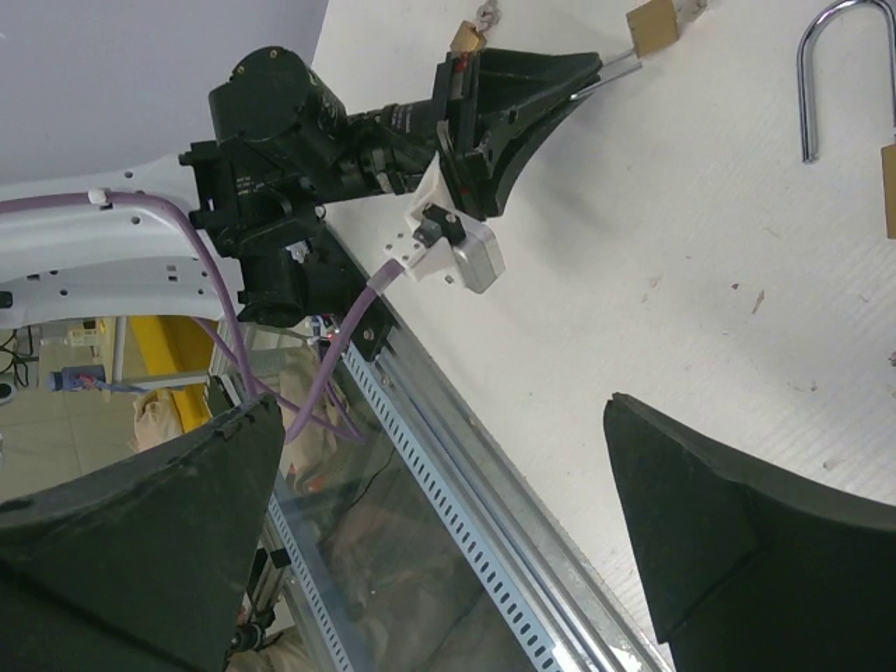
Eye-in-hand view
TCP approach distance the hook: 229 mm.
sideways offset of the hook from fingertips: 195 mm right.
